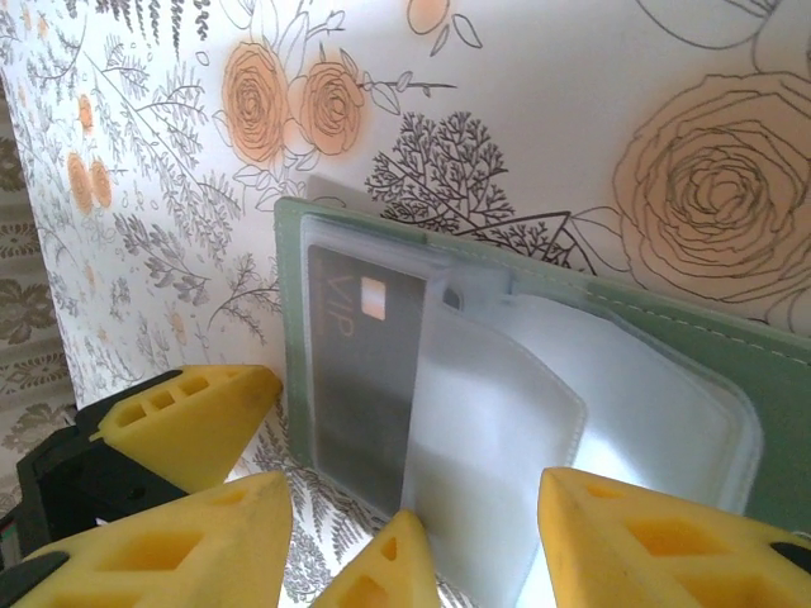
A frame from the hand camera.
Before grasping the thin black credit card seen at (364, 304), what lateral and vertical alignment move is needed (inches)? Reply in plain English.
0.5 inches to the left and 0.5 inches up, then it's aligned.
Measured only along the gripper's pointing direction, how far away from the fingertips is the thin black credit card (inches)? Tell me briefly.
Roughly 2.2 inches ahead of the tips.
